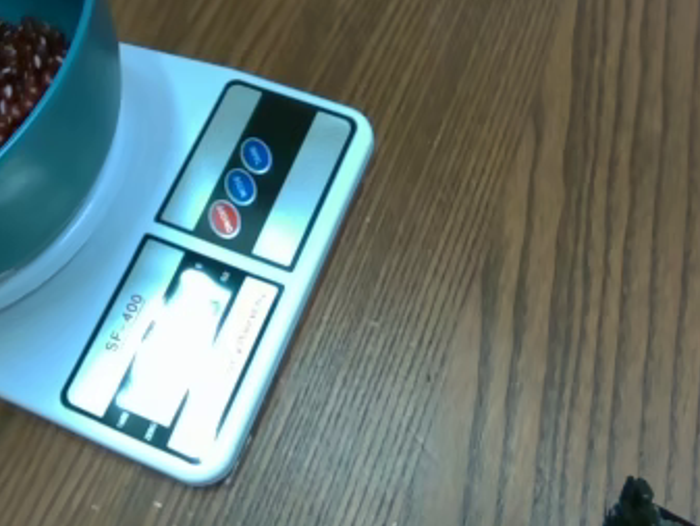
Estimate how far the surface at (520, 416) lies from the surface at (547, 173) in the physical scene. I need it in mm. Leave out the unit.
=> 94
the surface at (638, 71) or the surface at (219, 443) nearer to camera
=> surface at (219, 443)
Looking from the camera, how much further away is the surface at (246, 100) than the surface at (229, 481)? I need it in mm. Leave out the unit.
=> 43
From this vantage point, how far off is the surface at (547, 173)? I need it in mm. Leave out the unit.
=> 263
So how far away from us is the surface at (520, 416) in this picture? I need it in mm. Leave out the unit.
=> 225
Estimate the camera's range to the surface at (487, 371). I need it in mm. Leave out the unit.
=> 233
